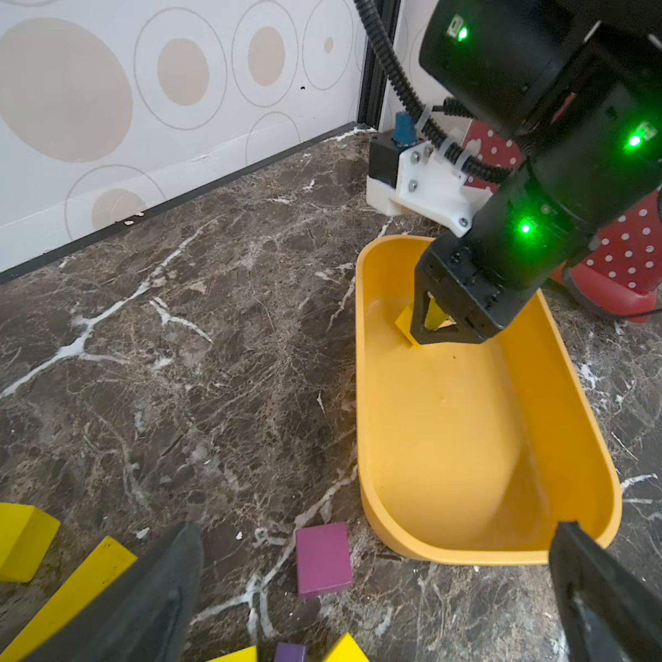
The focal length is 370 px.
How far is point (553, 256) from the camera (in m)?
0.204
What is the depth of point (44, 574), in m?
0.206
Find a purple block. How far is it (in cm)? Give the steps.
Position in the image: (323, 550)
Endpoints: (296, 563), (350, 557)
Apparent size = √((350 - 296)² + (563 - 557)²) = 54 px
Physical size ≈ 2.9 cm
Depth = focal length × physical size / apparent size = 370 × 2.9 / 54 = 19.9 cm
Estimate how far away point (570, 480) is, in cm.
26.0
